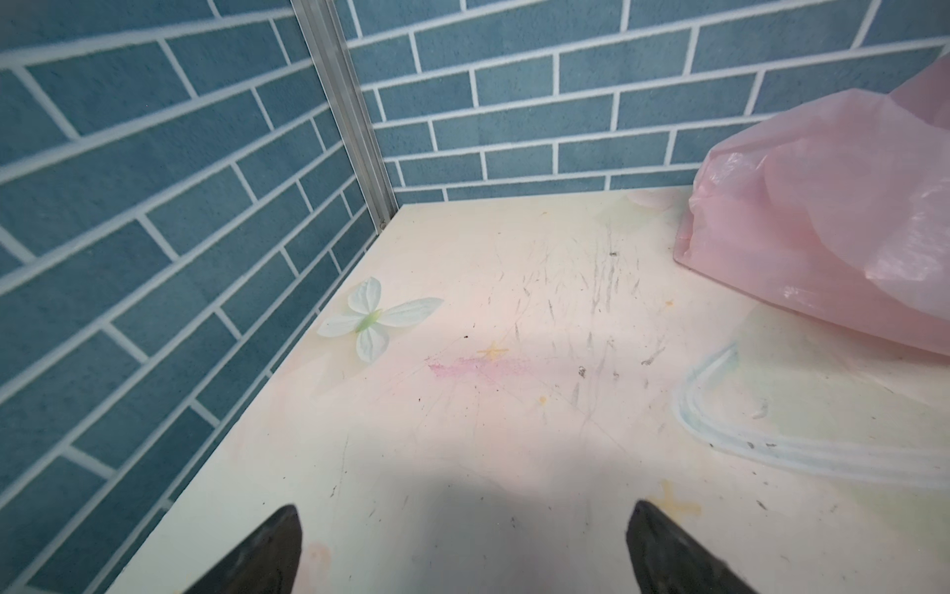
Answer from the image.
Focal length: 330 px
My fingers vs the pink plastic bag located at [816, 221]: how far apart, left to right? Something like 0.222 m right.
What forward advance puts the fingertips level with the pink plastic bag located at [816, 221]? 0.147 m forward.
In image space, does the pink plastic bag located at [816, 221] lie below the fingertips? No.
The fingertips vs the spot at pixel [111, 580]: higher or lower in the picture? The fingertips are higher in the picture.
